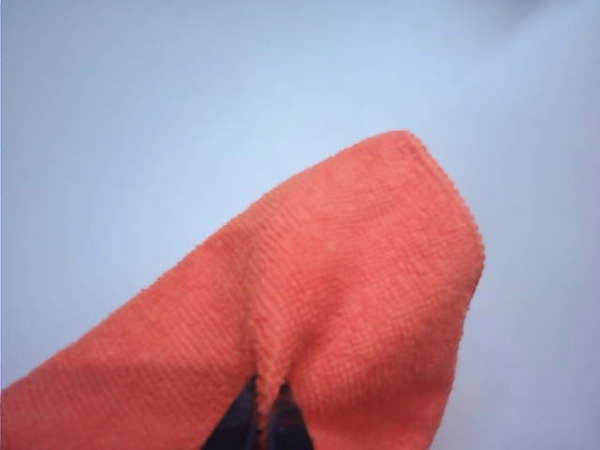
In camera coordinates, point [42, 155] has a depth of 27.9 centimetres.
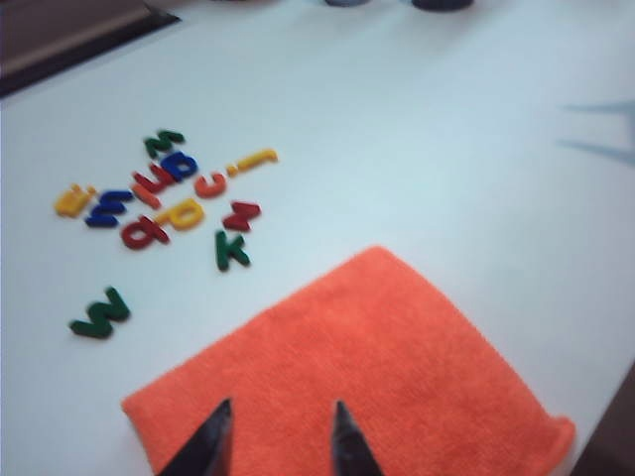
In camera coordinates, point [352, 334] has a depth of 22.7 centimetres.
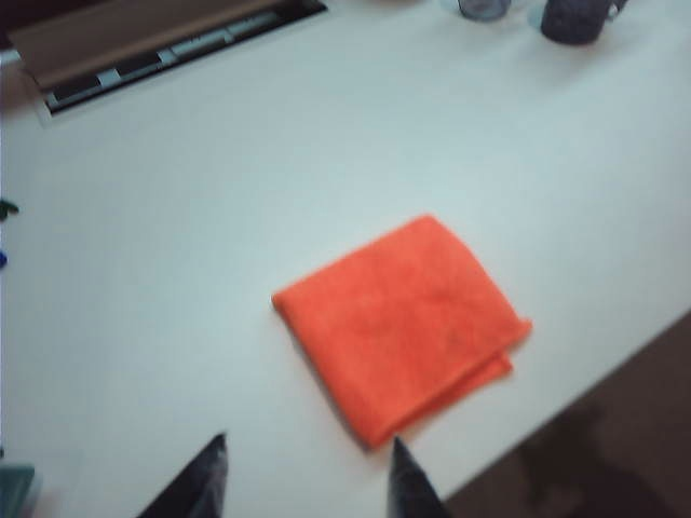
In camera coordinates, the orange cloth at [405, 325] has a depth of 37.4 centimetres.
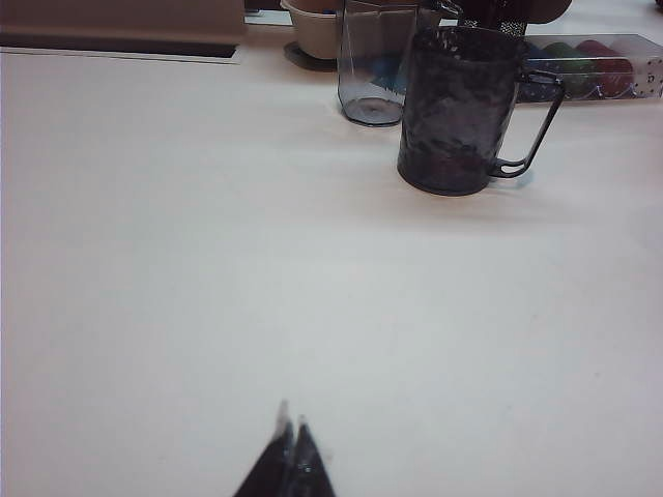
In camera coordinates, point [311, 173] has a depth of 36.7 centimetres.
